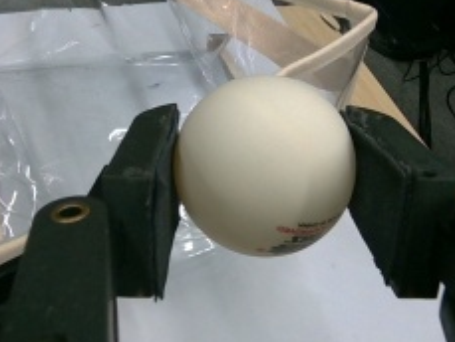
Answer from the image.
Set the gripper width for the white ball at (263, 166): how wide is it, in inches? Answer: 1.4
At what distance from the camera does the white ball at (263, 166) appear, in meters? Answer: 0.082
